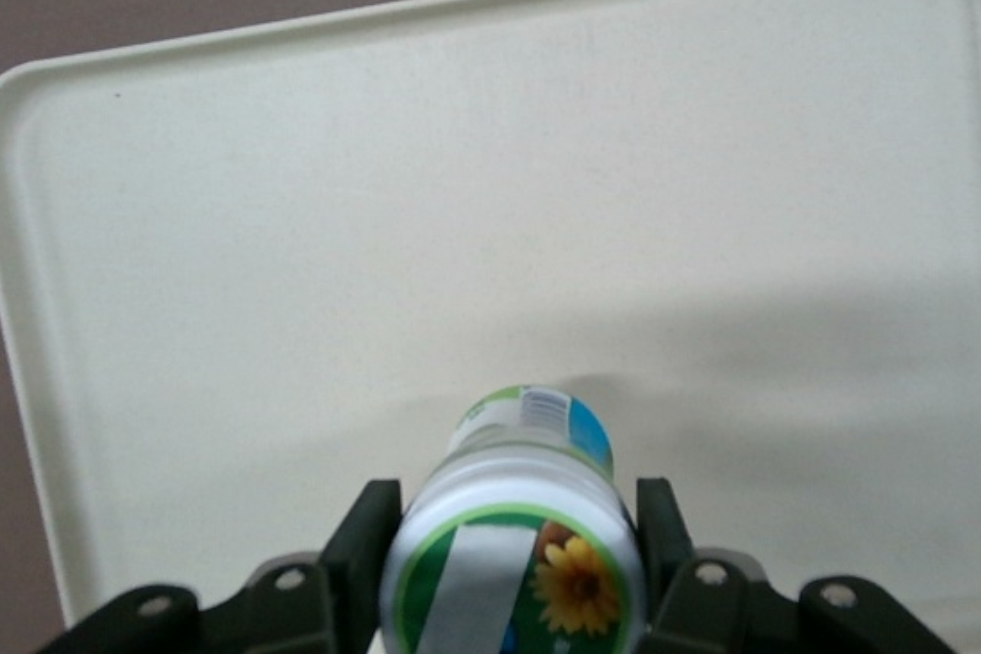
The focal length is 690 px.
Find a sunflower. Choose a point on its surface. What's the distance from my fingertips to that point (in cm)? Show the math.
Where the fingertips would meet: at (520, 504), depth ≈ 15.5 cm
Sunflower: at (574, 579), depth ≈ 13.4 cm
Ahead = object depth − fingertip depth = 13.4 − 15.5 = -2.1 cm
Right of the fingertips ≈ 1.2 cm
Down from the fingertips ≈ 0.8 cm
Total distance = √(ahead² + right² + down²) = √((-2.1)² + 1.2² + 0.8²) = 2.5 cm
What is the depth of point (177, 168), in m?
0.269
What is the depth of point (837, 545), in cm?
26.7
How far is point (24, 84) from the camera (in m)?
0.265
